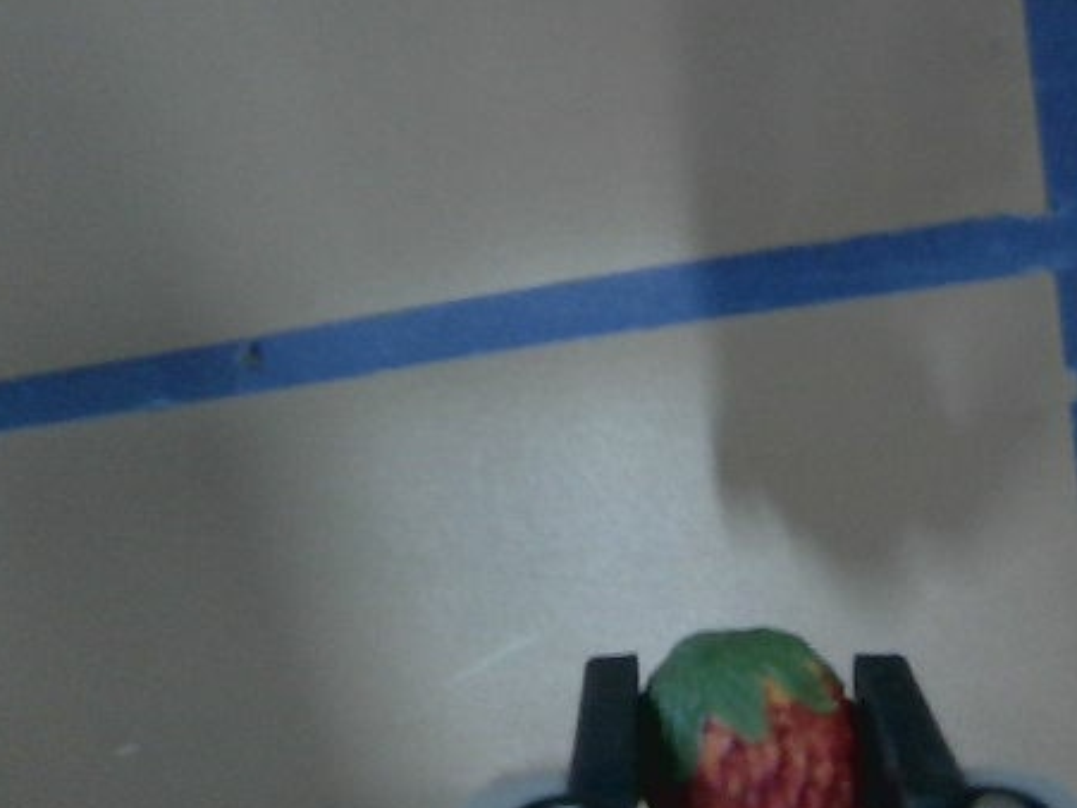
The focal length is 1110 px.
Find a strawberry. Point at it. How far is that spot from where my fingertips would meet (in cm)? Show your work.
Where the fingertips would meet: pixel (747, 726), depth ~ 16.0 cm
Strawberry: pixel (751, 775), depth ~ 12.8 cm
Forward = object depth - fingertip depth = 12.8 - 16.0 = -3.2 cm
Right of the fingertips ~ -0.2 cm
Down from the fingertips ~ -0.6 cm
Total distance = sqrt(forward**2 + right**2 + down**2) = sqrt((-3.2)**2 + (-0.2)**2 + (-0.6)**2) = 3.3 cm
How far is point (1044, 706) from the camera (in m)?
0.184
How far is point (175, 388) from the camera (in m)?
0.199
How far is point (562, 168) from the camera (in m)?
0.176
